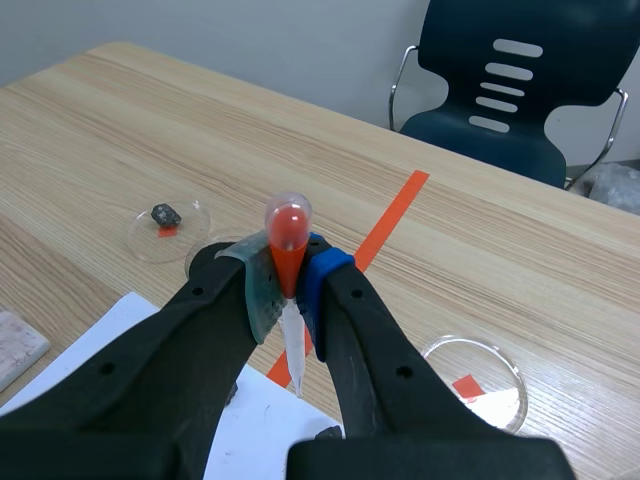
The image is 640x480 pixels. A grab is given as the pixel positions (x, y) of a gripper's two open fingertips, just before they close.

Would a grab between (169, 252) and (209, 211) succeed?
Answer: No

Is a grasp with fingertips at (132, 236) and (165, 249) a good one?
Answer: No

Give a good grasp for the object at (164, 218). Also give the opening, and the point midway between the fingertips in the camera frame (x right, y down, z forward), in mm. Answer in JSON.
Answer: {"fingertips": [[155, 234], [178, 209]], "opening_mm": 41, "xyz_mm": [-178, -18, 437]}

